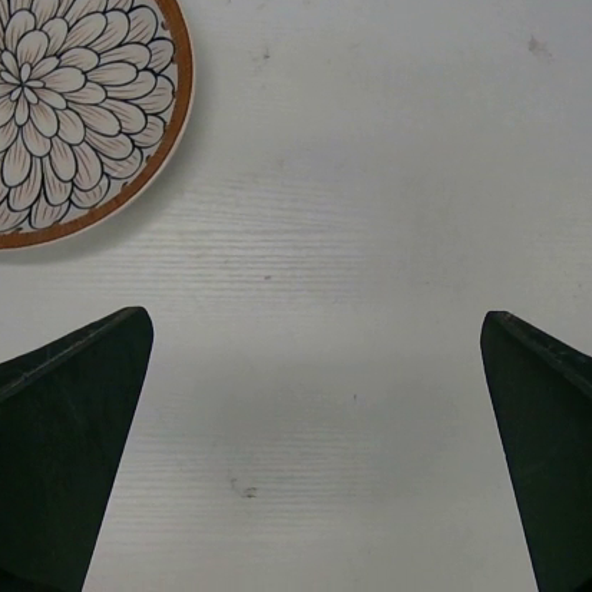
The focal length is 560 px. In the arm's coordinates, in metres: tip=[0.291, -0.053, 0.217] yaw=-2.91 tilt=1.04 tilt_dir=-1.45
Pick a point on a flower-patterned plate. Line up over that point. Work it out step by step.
Flower-patterned plate: pixel (37, 50)
Spot straight below the gripper: (270, 330)
Gap right in the image ≈ -0.143 m
Gap up in the image ≈ 0.164 m
Image right, in the arm's axes = (cos(yaw), sin(yaw)) = (cos(-2.91), sin(-2.91)) = (-0.973, -0.230)
Image up, in the arm's axes = (-sin(yaw), cos(yaw)) = (0.230, -0.973)
Move = gap right × image right + gap up × image up = -0.143 × (-0.973, -0.230) + 0.164 × (0.230, -0.973) = (0.177, -0.127) m
Target = tip + move = (0.291, -0.053) + (0.177, -0.127) = (0.468, -0.180) m
Length of the move = √(0.177² + (-0.127)²) = 0.218 m
Already lined up (within 0.02 m)? 0.218 ≥ 0.02, so no
